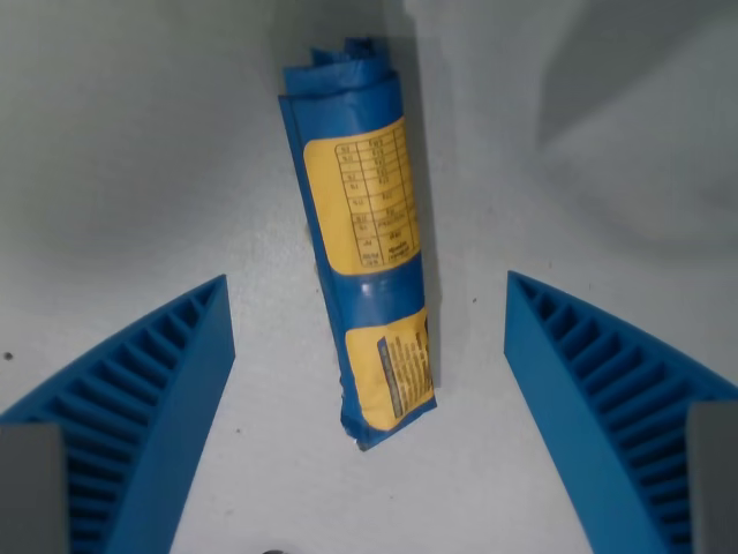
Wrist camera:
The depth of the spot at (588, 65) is 23.9 cm.
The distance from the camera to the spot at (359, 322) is 25.2 cm.
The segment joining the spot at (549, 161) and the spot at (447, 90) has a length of 4.6 cm.
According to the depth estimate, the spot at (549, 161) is 25.4 cm from the camera.
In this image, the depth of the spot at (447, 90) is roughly 24.2 cm.
